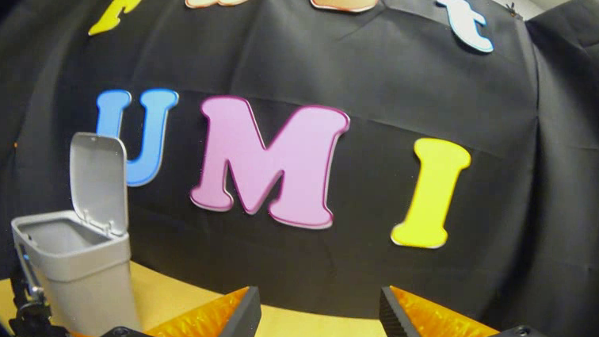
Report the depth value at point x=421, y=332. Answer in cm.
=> 7.7 centimeters
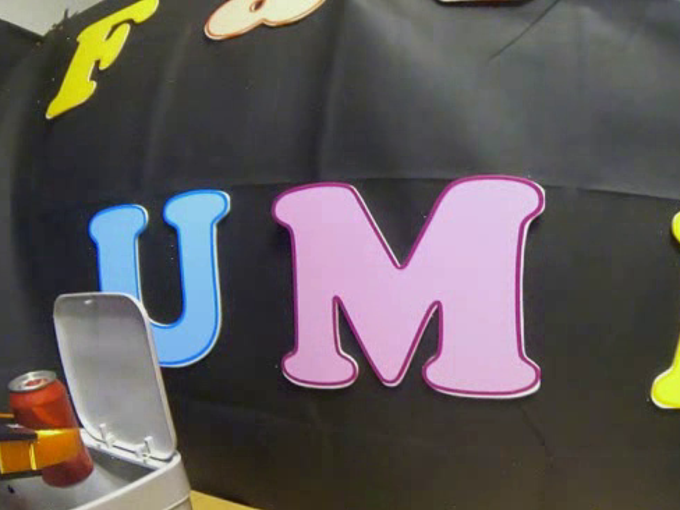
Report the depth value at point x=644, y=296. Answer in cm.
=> 47.7 centimeters
